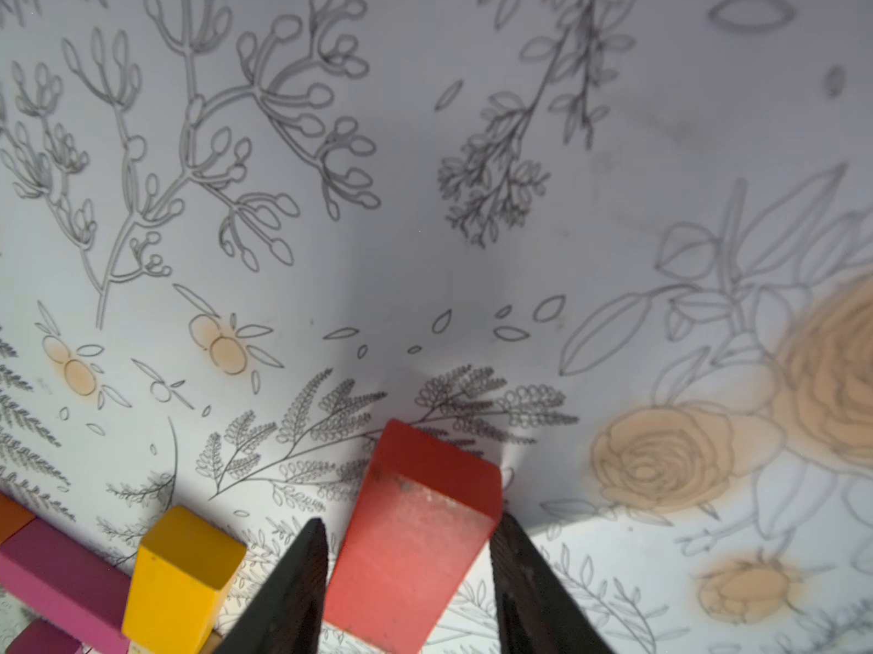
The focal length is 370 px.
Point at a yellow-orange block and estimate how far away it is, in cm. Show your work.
Location: (190, 559)
Edge pixels: (135, 566), (222, 604)
Apparent size = √((222 − 135)² + (604 − 566)²) = 95 px
Physical size ≈ 3.0 cm
Distance from the camera = focal length × physical size / apparent size = 370 × 3.0 / 95 = 11.7 cm
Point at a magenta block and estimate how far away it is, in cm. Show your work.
Location: (51, 573)
Edge pixels: (3, 543), (122, 621)
Apparent size = √((122 − 3)² + (621 − 543)²) = 142 px
Physical size ≈ 5.2 cm
Distance from the camera = focal length × physical size / apparent size = 370 × 5.2 / 142 = 13.5 cm
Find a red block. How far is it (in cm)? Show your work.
Location: (427, 513)
Edge pixels: (352, 517), (468, 570)
Apparent size = √((468 − 352)² + (570 − 517)²) = 128 px
Physical size ≈ 2.9 cm
Distance from the camera = focal length × physical size / apparent size = 370 × 2.9 / 128 = 8.4 cm
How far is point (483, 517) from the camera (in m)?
0.078
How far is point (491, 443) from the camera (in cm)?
8.7
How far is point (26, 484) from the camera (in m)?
0.142
